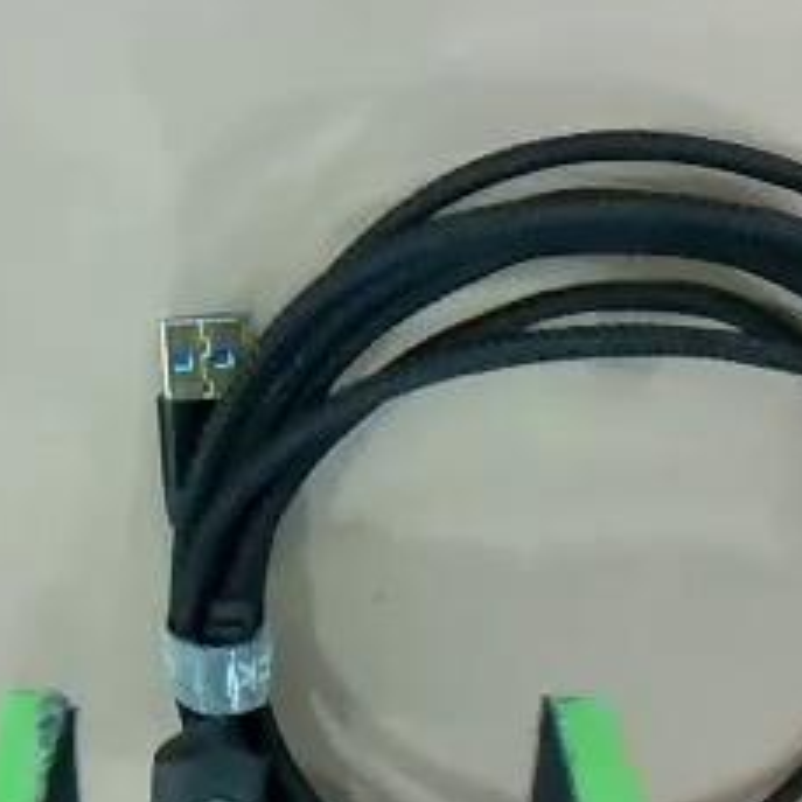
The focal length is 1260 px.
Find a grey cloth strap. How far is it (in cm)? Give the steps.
Pixel: (215, 681)
Endpoints: (170, 675), (272, 671)
Span in the image = sqrt((272 - 170)^2 + (675 - 671)^2) = 102 px
Real span: about 1.5 cm
Distance from the camera = focal length * real span / span in the image = 1260 * 1.5 / 102 = 18.5 cm
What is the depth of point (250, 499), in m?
0.185
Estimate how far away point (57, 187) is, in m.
0.191
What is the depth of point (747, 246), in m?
0.171
